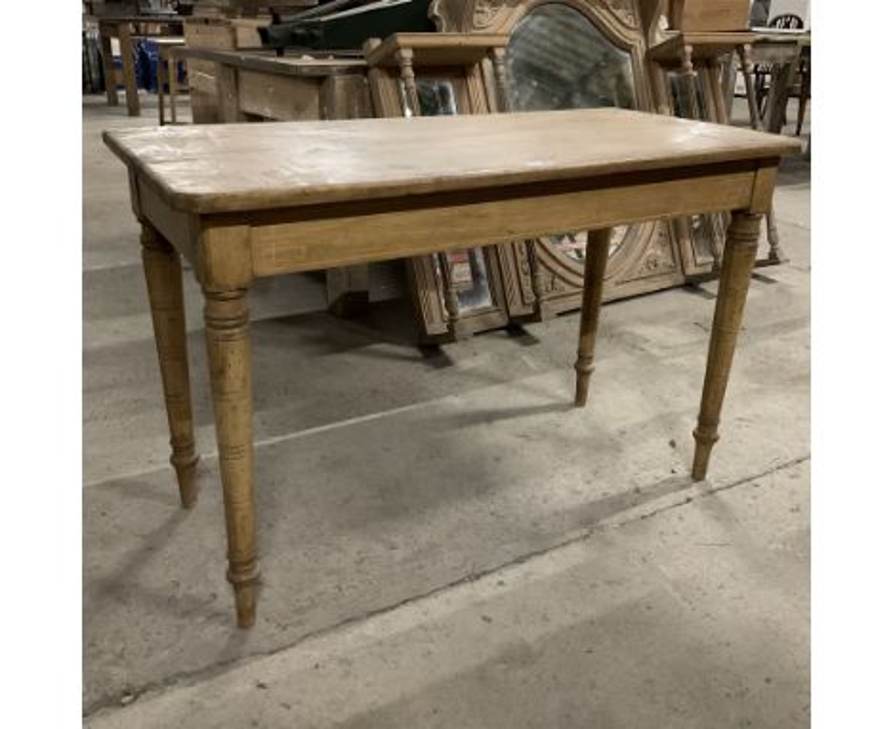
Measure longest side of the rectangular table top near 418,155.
1.20 metres.
